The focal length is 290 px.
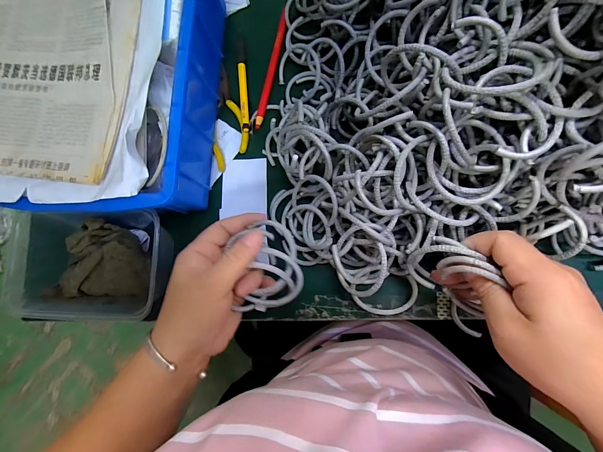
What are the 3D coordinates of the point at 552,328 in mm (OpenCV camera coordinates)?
(143, 58, 163)

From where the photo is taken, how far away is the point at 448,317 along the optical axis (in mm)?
288

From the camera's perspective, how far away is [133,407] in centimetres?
20.7

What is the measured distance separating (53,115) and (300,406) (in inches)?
12.96

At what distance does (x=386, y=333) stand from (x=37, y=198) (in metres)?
0.401

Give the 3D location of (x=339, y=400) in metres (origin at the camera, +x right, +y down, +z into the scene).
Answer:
(0.025, 0.114, 0.187)

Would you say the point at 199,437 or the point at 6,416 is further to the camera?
the point at 6,416

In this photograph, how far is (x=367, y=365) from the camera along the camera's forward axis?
0.262 metres

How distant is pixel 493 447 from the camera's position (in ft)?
0.531

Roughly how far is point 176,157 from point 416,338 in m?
0.347

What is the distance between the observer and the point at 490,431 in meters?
0.171

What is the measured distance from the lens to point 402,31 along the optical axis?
0.760 ft

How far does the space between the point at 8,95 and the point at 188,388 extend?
1.048 ft

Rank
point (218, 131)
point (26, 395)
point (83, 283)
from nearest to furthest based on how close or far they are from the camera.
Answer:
point (83, 283) → point (218, 131) → point (26, 395)

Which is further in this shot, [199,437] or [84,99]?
[84,99]

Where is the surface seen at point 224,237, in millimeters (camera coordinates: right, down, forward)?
(-68, 10, 250)

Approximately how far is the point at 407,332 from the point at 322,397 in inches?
8.72

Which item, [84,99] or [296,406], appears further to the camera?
[84,99]

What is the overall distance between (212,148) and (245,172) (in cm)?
4.8

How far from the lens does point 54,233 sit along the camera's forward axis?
0.328m

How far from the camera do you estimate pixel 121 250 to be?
0.904ft

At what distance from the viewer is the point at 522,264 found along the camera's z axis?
0.595 ft

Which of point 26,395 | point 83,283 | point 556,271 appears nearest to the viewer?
point 556,271
